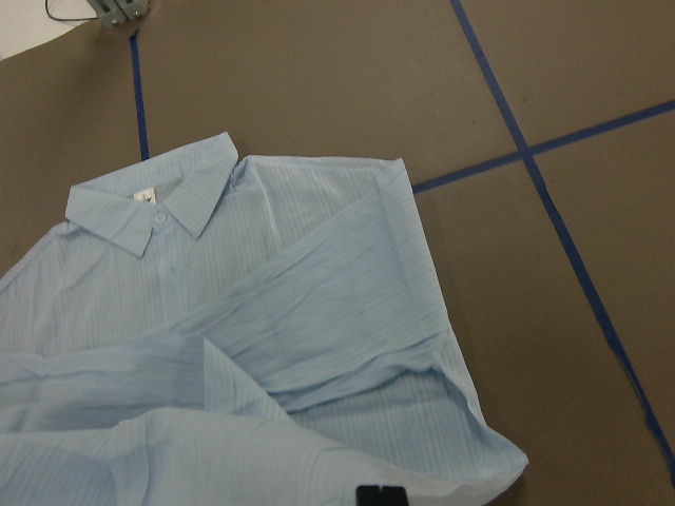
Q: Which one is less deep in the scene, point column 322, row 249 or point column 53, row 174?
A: point column 322, row 249
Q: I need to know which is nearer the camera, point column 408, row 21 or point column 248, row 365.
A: point column 248, row 365
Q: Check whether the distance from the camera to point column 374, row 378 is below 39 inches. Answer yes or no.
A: yes
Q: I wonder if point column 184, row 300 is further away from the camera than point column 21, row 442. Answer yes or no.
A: yes
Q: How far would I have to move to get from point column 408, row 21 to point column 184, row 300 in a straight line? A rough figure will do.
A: 16 inches
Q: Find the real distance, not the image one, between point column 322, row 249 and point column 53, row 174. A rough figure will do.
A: 14 inches
